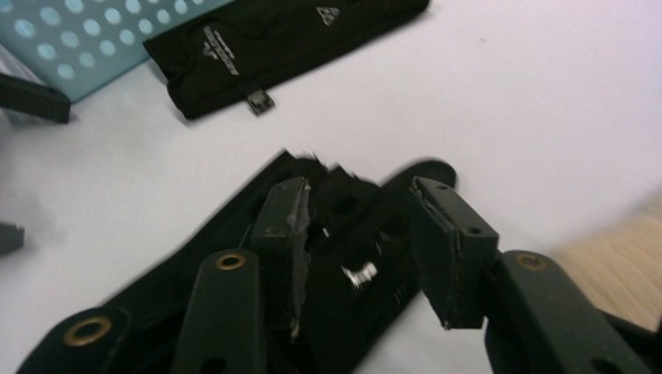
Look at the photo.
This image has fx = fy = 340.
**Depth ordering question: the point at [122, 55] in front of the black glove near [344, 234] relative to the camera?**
Nope

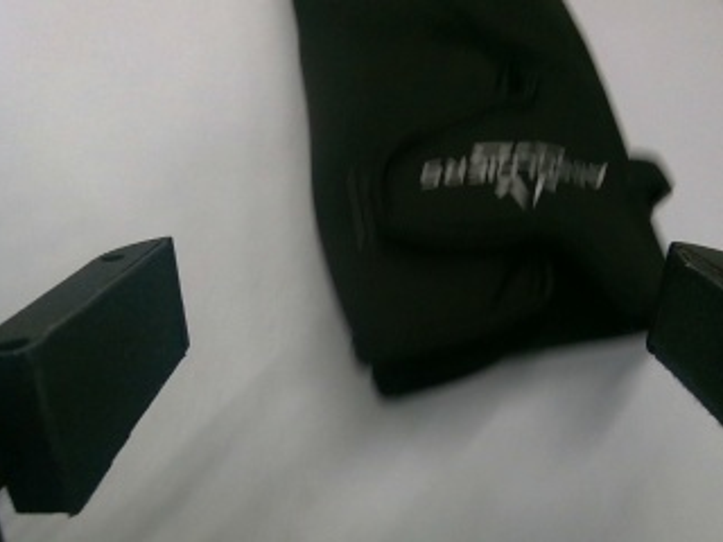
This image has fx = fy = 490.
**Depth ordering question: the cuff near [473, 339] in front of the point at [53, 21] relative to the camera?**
Yep

